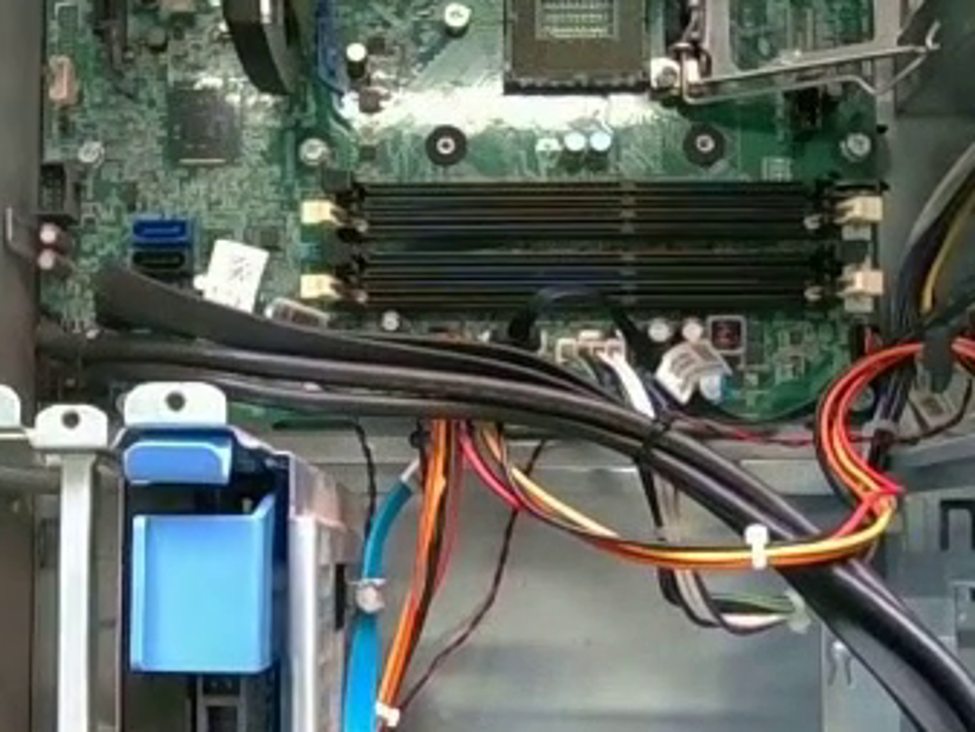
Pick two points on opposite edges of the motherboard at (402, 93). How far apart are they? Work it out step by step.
Real size ≈ 24.2 cm
Opposite edges: (48, 82), (878, 110)
Apparent size = √((878 - 48)² + (110 - 82)²) = 830 px
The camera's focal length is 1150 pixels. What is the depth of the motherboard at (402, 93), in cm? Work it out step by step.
Distance = focal length × real size / apparent size = 1150 × 24.2 / 830 = 33.5 cm
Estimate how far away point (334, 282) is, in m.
0.32
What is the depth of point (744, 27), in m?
0.33
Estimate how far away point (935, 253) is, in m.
0.32
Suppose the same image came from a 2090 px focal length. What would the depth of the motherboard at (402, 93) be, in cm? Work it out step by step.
Distance = focal length × real size / apparent size = 2090 × 24.2 / 830 = 60.9 cm
